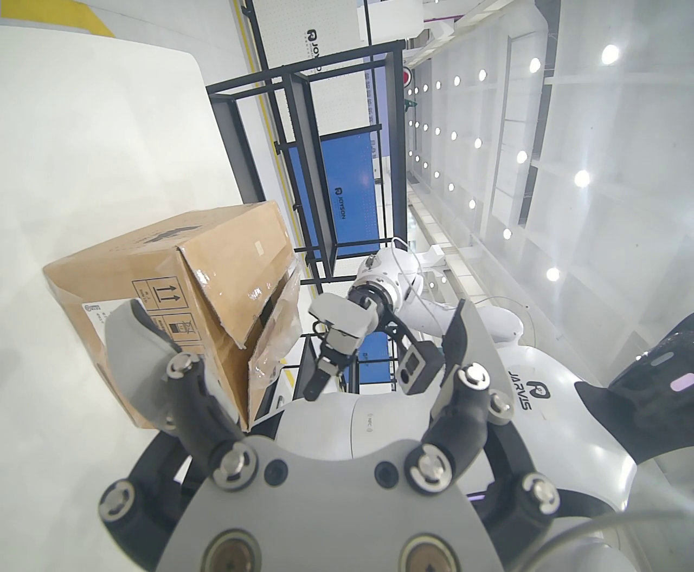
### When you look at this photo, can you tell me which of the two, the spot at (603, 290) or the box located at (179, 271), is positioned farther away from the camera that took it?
spot at (603, 290)

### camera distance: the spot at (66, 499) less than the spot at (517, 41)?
yes

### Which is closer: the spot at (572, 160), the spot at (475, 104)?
spot at (572, 160)

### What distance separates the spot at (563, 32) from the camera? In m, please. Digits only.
3.13

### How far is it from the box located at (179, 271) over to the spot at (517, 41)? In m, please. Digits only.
6.31

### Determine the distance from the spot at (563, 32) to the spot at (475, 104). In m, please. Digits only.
1.80

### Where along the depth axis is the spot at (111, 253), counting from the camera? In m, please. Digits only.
0.24

